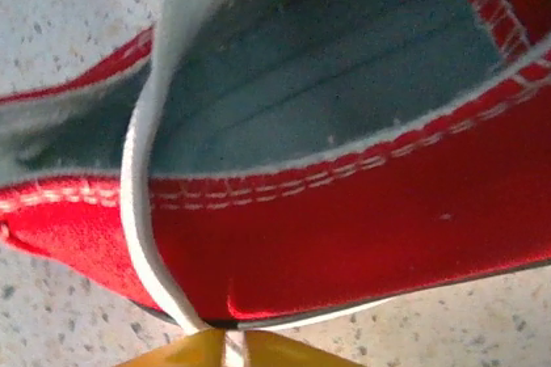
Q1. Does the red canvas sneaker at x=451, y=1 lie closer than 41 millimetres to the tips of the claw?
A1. No

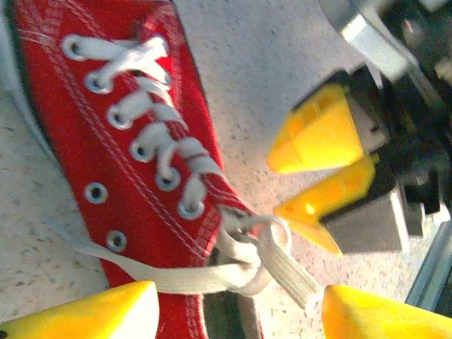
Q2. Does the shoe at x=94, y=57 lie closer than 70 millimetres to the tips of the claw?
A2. No

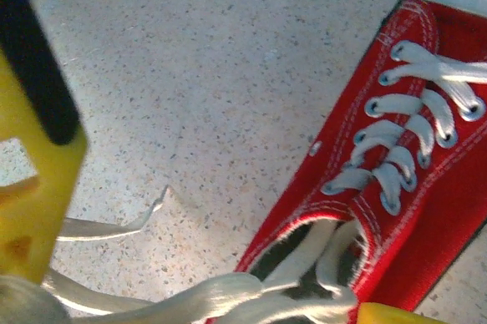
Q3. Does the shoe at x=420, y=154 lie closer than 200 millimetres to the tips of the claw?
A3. Yes

